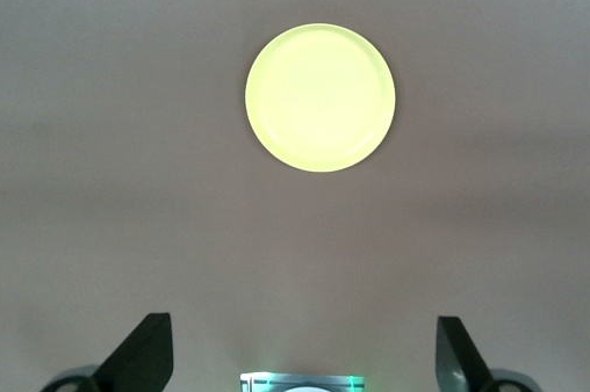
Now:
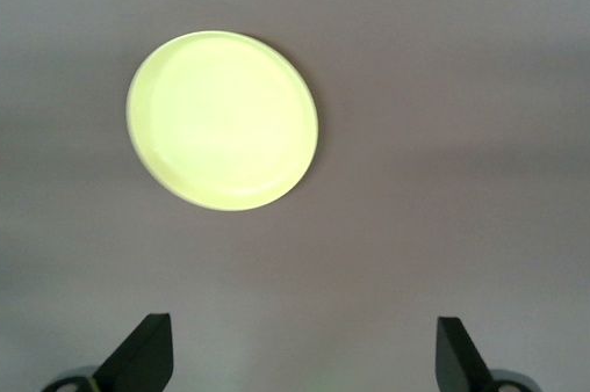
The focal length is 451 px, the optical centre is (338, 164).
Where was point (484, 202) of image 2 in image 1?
[523, 176]
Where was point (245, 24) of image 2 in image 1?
[348, 20]
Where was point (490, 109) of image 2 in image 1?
[532, 98]
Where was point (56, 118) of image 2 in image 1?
[181, 88]
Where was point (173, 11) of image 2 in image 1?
[293, 5]
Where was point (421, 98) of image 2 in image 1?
[478, 85]
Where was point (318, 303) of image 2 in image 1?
[377, 264]
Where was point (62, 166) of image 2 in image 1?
[178, 129]
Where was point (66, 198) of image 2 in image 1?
[176, 158]
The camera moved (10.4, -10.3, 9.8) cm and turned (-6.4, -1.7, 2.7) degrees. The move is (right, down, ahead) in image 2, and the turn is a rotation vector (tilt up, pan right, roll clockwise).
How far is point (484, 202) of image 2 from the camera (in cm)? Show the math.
Same point in image 1: (523, 176)
Lens distortion: small
Without the rotation = (523, 176) rotated by (6.4, 1.7, -2.7) degrees = (539, 116)
Parallax in y = 116 - 202 = -86 px
Pixels from centre = 116 - 164 = -48 px
Depth = (focal length × move down - pixels from centre × move ahead) / parallax = (451 × (-10.3) - (-48) × 9.8) / (-86) = (-4645.3 - (-470.4)) / (-86) = -4174.9 / (-86) = 48.5 cm
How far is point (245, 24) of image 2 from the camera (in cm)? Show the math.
Same point in image 1: (348, 20)
Lens distortion: small
Without the rotation = (348, 20) rotated by (6.4, 1.7, -2.7) degrees = (354, -39)
Parallax in x = 354 - 245 = 109 px
Pixels from centre = 354 - 338 = 16 px
Depth = (focal length × move right - pixels from centre × move ahead) / parallax = (451 × 10.4 - 16 × 9.8) / 109 = (4690.4 - 156.8) / 109 = 4533.6 / 109 = 41.6 cm
